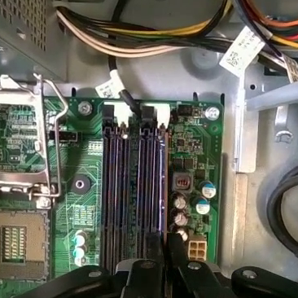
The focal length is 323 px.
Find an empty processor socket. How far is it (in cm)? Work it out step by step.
Position in the image: (11, 241)
Opposite edges: (13, 211), (13, 277)
Size in the image = 277 - 211 = 66 px
Physical size: about 4.0 cm
Distance = focal length * physical size / size in the image = 323 * 4.0 / 66 = 19.6 cm
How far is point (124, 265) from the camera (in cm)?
12.9
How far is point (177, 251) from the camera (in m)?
0.142
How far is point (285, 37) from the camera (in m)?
0.157
